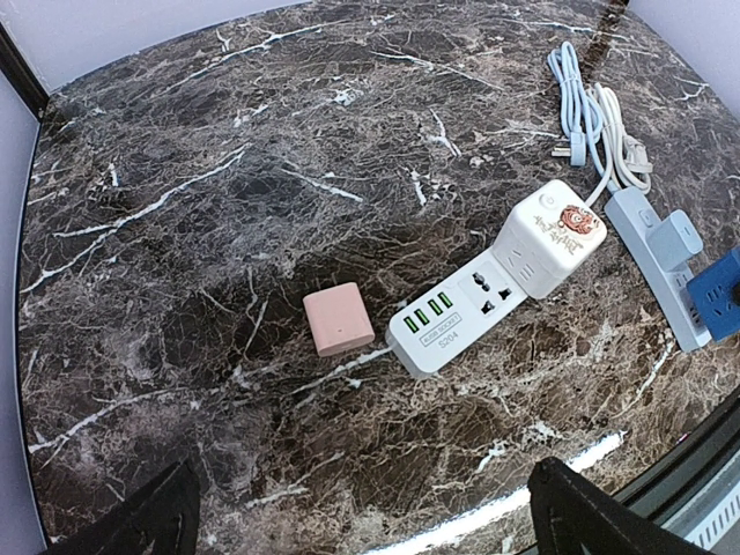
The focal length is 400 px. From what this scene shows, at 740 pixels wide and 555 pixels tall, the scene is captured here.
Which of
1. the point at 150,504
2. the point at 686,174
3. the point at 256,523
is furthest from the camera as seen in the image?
the point at 686,174

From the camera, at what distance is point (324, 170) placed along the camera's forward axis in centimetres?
36.0

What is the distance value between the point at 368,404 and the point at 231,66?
41.9 cm

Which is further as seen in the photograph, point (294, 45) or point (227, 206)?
point (294, 45)

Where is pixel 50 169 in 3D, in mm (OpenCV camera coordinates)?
(-379, -134, 370)

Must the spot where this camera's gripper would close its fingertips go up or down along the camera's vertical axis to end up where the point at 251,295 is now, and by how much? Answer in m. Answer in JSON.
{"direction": "up", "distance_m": 0.041}

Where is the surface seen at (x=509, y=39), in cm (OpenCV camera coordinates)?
(21.1, -33.9, 46.6)

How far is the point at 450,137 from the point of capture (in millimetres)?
381

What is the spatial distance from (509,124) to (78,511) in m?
0.563

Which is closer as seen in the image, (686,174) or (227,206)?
(227,206)

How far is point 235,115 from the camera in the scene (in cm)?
39.1

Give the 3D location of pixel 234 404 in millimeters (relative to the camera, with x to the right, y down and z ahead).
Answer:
(-94, 93, 277)

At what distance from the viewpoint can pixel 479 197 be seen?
352mm

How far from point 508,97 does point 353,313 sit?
0.325 m

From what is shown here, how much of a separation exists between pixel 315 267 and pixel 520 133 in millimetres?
267

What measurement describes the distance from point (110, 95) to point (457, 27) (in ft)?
1.592

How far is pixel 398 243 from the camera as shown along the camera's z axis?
1.088 ft

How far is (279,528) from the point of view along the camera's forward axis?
242 millimetres

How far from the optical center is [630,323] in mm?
305

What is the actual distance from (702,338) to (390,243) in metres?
0.310

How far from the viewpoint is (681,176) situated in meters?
0.381

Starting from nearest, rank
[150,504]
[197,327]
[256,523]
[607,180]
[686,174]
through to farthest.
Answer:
1. [150,504]
2. [256,523]
3. [197,327]
4. [607,180]
5. [686,174]

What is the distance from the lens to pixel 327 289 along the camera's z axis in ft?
0.940

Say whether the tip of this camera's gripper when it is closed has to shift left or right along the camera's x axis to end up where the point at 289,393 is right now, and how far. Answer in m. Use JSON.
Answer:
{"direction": "left", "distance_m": 0.055}

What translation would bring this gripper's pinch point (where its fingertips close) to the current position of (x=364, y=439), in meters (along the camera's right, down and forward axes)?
(0.001, 0.061, 0.177)

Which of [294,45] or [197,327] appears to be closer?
[197,327]

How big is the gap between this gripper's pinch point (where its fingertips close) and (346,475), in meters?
0.188
